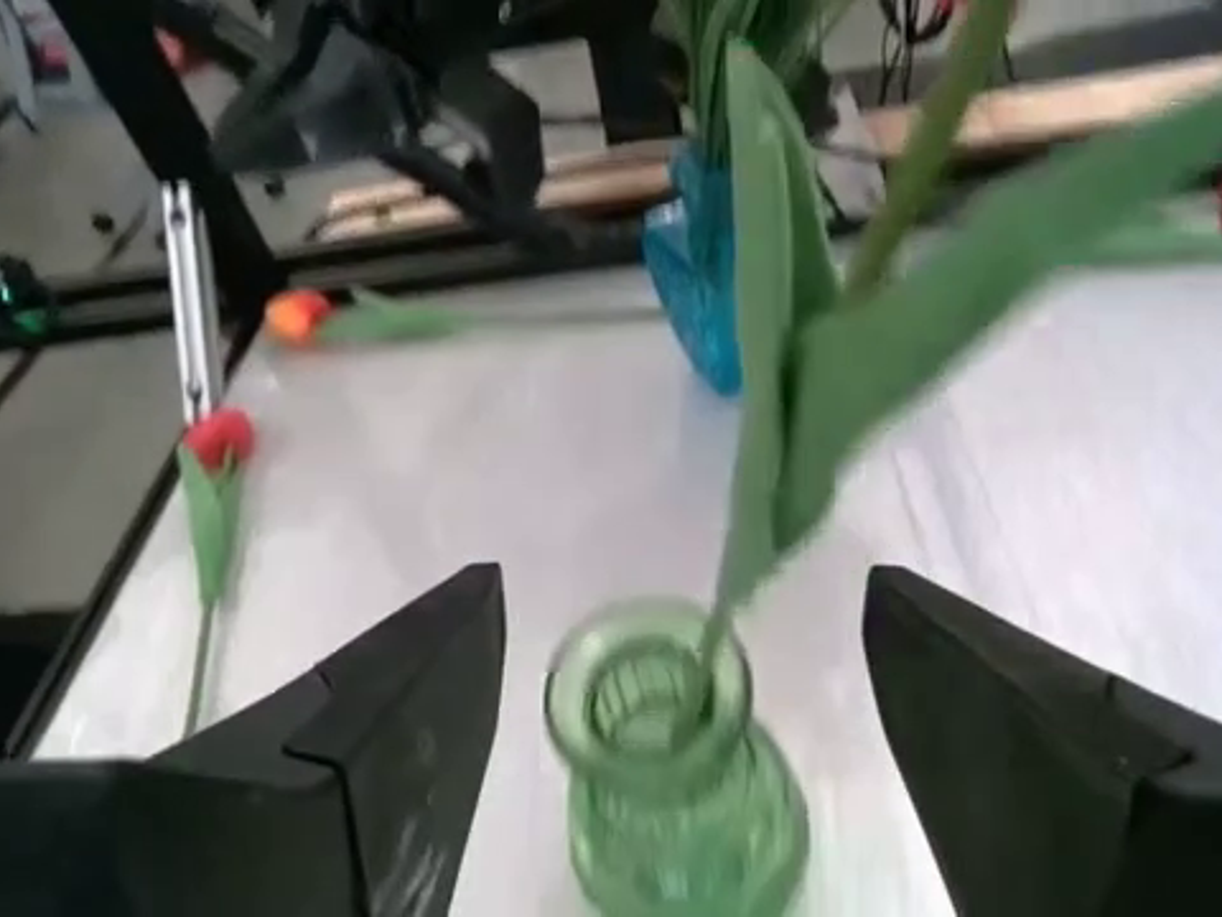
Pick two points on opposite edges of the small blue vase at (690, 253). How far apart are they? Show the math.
Physical span ≈ 11.8 cm
Opposite edges: (686, 148), (695, 370)
Apparent span = √((695 − 686)² + (370 − 148)²) = 222 px
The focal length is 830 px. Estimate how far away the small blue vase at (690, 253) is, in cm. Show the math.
Depth = focal length × physical span / apparent span = 830 × 11.8 / 222 = 44.1 cm
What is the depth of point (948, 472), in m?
0.39
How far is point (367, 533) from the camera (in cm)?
43.5
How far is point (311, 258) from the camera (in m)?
0.62
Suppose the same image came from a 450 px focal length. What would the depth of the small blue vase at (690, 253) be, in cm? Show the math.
Depth = focal length × physical span / apparent span = 450 × 11.8 / 222 = 23.9 cm
